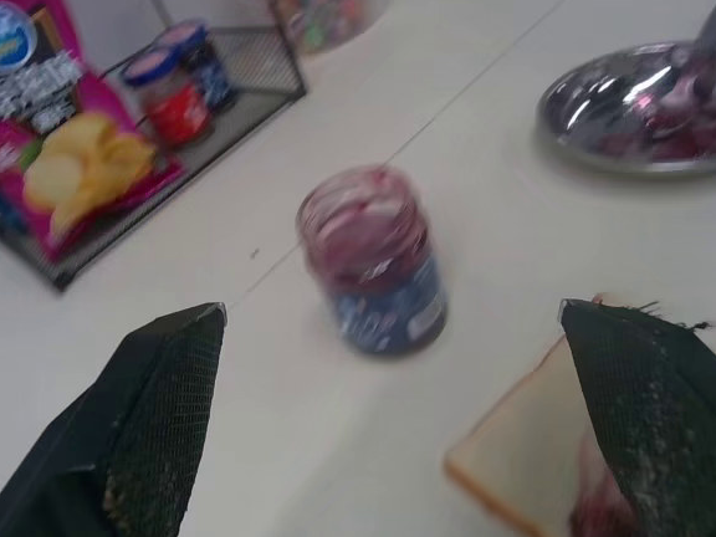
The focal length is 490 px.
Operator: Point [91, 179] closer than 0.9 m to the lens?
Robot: Yes
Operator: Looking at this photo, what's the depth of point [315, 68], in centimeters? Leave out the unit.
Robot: 57.8
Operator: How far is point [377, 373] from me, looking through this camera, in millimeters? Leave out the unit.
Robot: 253
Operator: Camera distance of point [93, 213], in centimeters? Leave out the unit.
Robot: 42.4
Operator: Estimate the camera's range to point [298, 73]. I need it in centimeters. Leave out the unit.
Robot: 52.2
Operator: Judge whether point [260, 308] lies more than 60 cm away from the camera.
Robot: No
